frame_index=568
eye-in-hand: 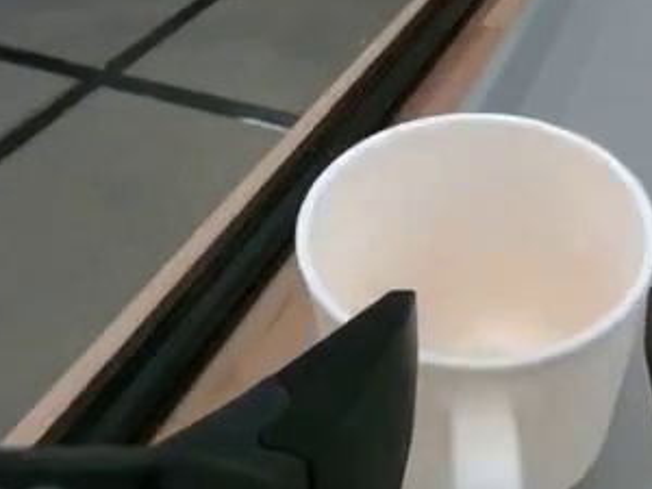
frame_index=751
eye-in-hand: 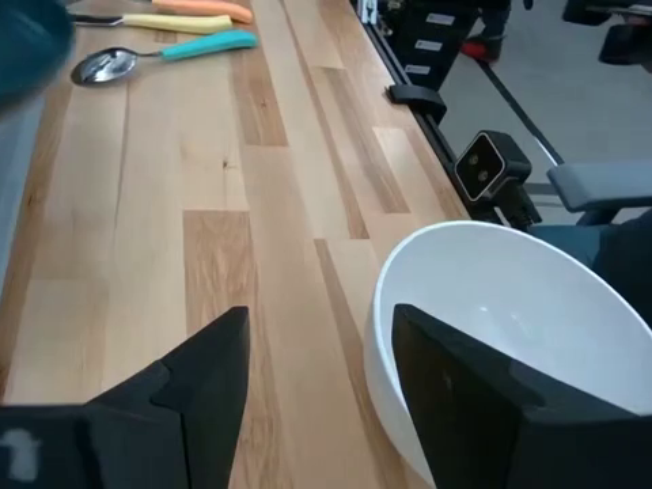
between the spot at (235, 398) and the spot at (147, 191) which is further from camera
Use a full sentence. Looking at the spot at (235, 398) and the spot at (147, 191), the one further back is the spot at (147, 191).
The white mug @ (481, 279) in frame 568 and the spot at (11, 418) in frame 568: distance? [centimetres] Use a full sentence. From the white mug @ (481, 279) in frame 568 to the spot at (11, 418) in frame 568 it is 133 centimetres.
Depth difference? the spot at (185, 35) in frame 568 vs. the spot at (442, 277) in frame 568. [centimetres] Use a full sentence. Measured from the camera, the spot at (185, 35) in frame 568 sits behind the spot at (442, 277) in frame 568 by 211 centimetres.
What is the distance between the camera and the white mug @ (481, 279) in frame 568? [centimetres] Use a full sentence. The white mug @ (481, 279) in frame 568 sits 22 centimetres from the camera.
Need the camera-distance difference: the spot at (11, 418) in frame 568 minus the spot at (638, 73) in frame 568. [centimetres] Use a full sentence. The depth of the spot at (11, 418) in frame 568 exceeds that of the spot at (638, 73) in frame 568 by 101 centimetres.
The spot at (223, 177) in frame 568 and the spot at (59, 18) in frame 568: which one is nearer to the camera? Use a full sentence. Out of the spot at (223, 177) in frame 568 and the spot at (59, 18) in frame 568, closest to the camera is the spot at (223, 177) in frame 568.
